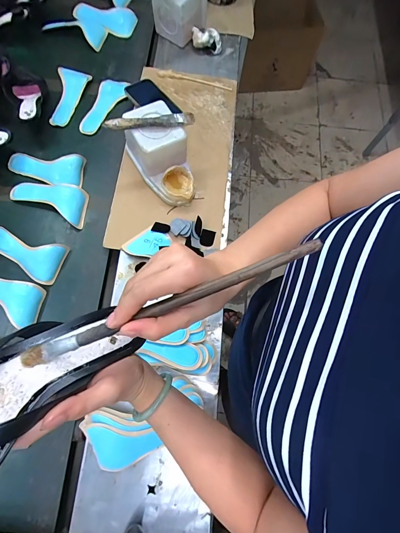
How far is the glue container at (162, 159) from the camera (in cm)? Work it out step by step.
Edge pixels: (156, 101), (172, 206)
True size parallel to the image plane ≈ 22.9 cm
Apparent size = √((172 − 156)² + (206 − 101)²) = 106 px
Focal length ≈ 290 px
Depth = focal length × true size ÷ apparent size = 290 × 22.9 ÷ 106 = 62.7 cm
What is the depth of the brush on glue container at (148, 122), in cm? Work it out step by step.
Edge pixels: (102, 126), (194, 118)
True size parallel to the image plane ≈ 18.4 cm
Apparent size = √((194 − 102)² + (126 − 118)²) = 92 px
Depth = focal length × true size ÷ apparent size = 290 × 18.4 ÷ 92 = 58.0 cm
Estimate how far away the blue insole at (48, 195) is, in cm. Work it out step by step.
Edge pixels: (11, 189), (84, 221)
True size parallel to the image plane ≈ 18.2 cm
Apparent size = √((84 − 11)² + (221 − 189)²) = 80 px
Depth = focal length × true size ÷ apparent size = 290 × 18.2 ÷ 80 = 66.0 cm
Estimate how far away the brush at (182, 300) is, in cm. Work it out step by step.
Edge pixels: (20, 363), (321, 243)
True size parallel to the image plane ≈ 26.9 cm
Apparent size = √((321 − 20)² + (363 − 243)²) = 324 px
Depth = focal length × true size ÷ apparent size = 290 × 26.9 ÷ 324 = 24.1 cm
